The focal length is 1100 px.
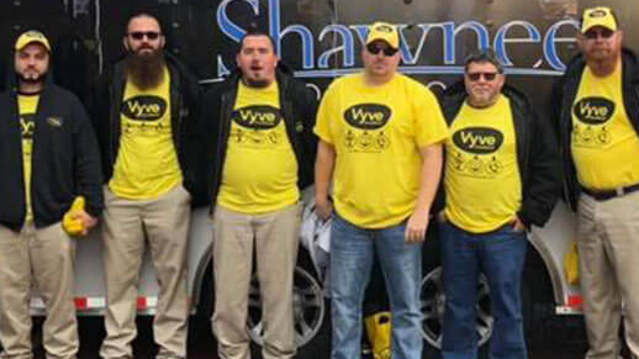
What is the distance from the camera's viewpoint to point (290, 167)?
5456 millimetres

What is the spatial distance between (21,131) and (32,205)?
0.37 metres

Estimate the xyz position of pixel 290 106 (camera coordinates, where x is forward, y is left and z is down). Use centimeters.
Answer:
(538, 14, -36)

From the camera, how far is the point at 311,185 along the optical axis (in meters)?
5.64

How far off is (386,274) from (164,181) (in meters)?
1.20

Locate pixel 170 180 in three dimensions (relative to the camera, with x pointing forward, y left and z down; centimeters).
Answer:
(554, 75, 0)

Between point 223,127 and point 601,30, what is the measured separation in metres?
1.86

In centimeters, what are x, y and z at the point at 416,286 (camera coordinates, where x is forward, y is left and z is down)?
(538, -47, 52)

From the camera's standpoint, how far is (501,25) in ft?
17.4

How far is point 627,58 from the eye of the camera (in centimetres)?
515

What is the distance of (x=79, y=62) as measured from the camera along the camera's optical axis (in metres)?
5.60

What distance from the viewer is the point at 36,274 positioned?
557 centimetres

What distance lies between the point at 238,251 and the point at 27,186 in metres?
1.08

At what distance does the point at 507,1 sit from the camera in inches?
208

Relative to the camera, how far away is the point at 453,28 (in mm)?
5335

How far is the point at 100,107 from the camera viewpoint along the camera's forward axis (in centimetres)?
553

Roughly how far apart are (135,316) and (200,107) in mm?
1143

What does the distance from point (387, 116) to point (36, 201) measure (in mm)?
1780
